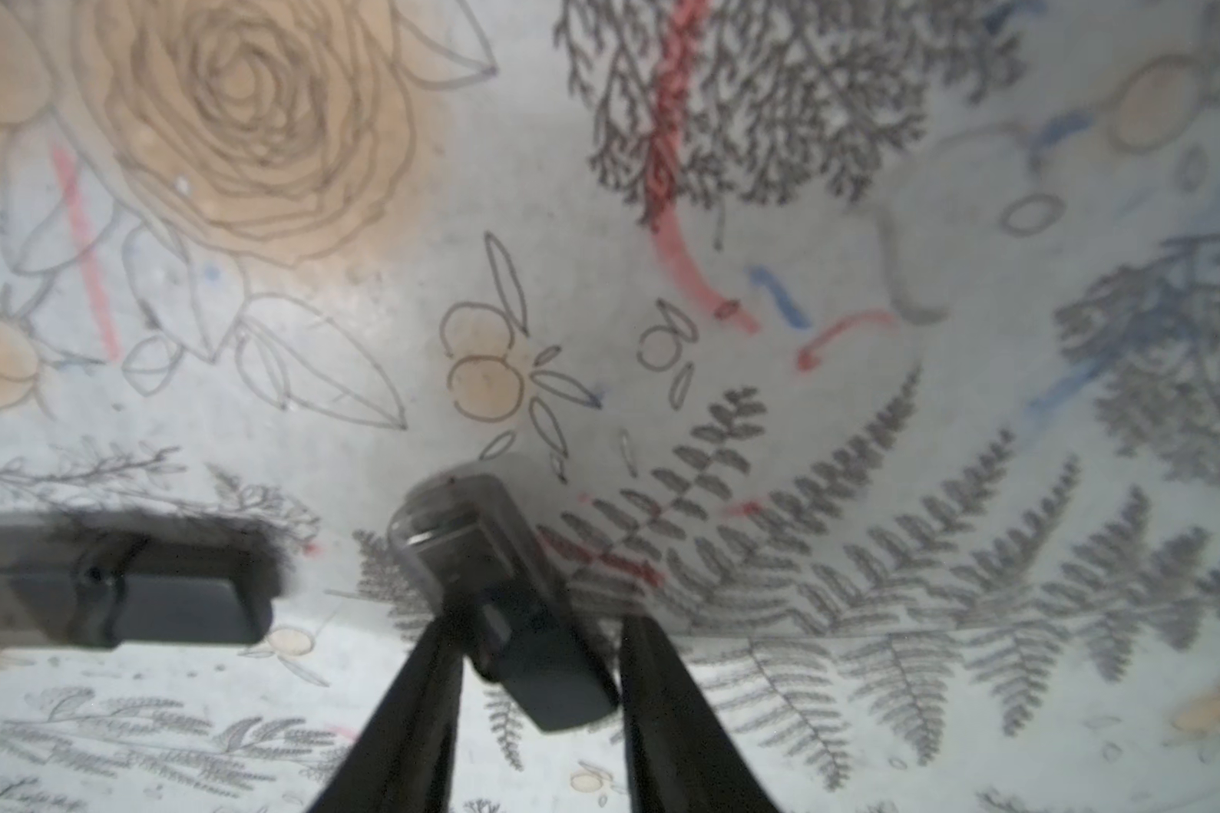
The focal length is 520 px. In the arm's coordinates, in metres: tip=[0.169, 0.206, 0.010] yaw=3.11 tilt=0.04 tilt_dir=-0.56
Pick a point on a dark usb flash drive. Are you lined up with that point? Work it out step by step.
Dark usb flash drive: at (487, 570)
Going straight down, the gripper lands at: (543, 646)
Offset right in the image ≈ -0.008 m
Offset up in the image ≈ 0.025 m
Image right, in the arm's axes = (cos(yaw), sin(yaw)) = (cos(3.11), sin(3.11)) = (-1.000, 0.032)
Image up, in the arm's axes = (-sin(yaw), cos(yaw)) = (-0.032, -1.000)
Move = offset right × image right + offset up × image up = -0.008 × (-1.000, 0.032) + 0.025 × (-0.032, -1.000) = (0.007, -0.025) m
Goal = tip + move = (0.169, 0.206) + (0.007, -0.025) = (0.176, 0.181) m
Length of the move = √(0.007² + (-0.025)²) = 0.026 m
Lined up (within 0.02 m)? 0.026 ≥ 0.02, so no
